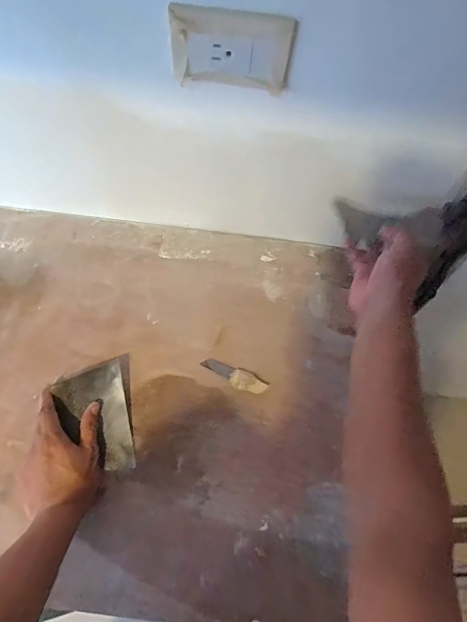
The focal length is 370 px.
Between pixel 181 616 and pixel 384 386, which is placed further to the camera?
pixel 181 616

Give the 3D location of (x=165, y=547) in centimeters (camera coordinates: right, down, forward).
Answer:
(-8.7, 30.5, 47.8)

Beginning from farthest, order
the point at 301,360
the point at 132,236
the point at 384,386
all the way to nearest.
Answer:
the point at 132,236 → the point at 301,360 → the point at 384,386

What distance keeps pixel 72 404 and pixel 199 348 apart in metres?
0.193

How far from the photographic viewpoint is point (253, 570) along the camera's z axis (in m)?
0.470

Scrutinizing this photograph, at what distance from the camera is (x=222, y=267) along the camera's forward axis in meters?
0.634

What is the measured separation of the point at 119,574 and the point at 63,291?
0.409 metres

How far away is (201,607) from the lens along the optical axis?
453 millimetres

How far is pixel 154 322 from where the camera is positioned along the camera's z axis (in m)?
0.589

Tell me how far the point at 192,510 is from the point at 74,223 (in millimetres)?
504

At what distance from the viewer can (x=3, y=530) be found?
18.95 inches

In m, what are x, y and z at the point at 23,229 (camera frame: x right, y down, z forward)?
(-0.364, -0.141, 0.637)

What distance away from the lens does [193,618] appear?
0.448m

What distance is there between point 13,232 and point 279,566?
656 millimetres

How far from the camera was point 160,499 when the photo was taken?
49.8 cm

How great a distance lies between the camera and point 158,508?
0.494 metres

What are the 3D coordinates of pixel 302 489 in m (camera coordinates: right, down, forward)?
(0.093, 0.243, 0.504)

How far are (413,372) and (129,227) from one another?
51.2cm

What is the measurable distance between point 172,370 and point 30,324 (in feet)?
0.792

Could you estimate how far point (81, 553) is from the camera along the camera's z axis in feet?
1.498

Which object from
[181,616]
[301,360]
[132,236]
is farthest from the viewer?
[132,236]

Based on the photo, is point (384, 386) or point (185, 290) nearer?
point (384, 386)

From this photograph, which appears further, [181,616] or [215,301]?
[215,301]
